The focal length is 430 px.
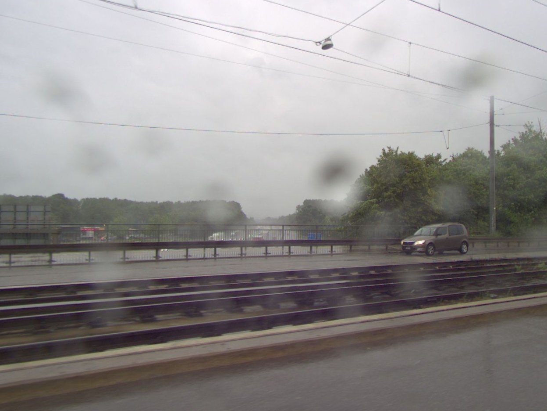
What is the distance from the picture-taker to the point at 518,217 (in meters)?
38.5

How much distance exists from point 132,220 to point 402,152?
2343 centimetres

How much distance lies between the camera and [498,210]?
124 ft

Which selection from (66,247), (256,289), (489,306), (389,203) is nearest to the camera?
(489,306)

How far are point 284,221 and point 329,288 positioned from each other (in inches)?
694

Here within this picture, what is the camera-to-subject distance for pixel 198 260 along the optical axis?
50.2 feet

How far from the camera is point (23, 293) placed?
329 inches

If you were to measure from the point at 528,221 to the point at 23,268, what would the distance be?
40.5m

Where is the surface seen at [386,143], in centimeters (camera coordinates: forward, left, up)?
(3708, -974, 510)

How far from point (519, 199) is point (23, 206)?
4395 cm

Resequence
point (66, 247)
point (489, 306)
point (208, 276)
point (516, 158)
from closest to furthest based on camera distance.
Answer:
1. point (489, 306)
2. point (208, 276)
3. point (66, 247)
4. point (516, 158)

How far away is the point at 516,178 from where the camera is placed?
128ft

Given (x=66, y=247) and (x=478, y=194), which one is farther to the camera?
(x=478, y=194)

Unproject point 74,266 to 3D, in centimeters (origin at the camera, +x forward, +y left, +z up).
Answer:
(1380, 630, -185)

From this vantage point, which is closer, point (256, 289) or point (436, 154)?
point (256, 289)

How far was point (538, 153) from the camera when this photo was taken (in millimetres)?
48078

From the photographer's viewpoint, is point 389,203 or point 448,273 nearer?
point 448,273

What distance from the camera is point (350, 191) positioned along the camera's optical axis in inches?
1518

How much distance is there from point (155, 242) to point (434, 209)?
82.4ft

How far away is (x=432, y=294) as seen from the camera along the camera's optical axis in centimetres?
739

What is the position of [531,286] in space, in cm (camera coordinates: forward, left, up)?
(866, -526, -159)

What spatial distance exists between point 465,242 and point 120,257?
17463 mm

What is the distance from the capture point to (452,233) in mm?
22737
